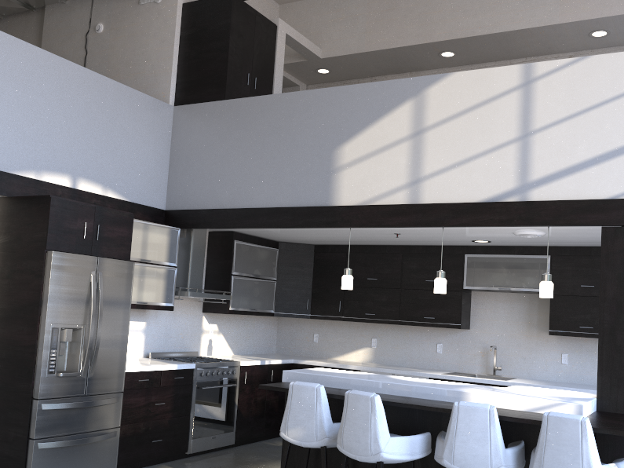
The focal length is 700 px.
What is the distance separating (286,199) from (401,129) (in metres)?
1.25

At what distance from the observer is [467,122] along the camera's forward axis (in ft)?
18.7

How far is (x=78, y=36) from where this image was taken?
8174mm

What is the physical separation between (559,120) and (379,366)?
3.65 m

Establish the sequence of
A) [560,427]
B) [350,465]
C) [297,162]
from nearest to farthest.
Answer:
[560,427]
[350,465]
[297,162]

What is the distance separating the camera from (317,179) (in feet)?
20.8

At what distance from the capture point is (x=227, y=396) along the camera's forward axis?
701cm

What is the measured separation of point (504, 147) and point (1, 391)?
4306 millimetres

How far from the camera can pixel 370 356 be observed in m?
8.36

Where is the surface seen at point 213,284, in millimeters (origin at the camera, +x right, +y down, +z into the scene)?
(-1097, 562, 7703)

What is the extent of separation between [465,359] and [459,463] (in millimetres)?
3641

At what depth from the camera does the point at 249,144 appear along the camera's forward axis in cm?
677

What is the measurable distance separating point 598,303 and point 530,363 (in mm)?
1022

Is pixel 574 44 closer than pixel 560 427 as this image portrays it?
No

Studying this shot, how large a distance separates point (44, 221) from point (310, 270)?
390 centimetres

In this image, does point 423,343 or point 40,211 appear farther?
point 423,343

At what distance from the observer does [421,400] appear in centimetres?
489

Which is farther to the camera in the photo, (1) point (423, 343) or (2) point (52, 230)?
(1) point (423, 343)

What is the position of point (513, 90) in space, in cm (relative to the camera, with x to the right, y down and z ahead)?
(160, -113, 555)

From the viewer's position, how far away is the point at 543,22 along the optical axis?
7.43 meters

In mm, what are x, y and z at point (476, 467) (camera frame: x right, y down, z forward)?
(1001, 1424, 4205)

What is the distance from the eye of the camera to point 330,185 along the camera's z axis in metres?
6.26

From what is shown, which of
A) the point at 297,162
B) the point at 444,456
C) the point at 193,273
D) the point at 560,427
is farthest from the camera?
the point at 193,273
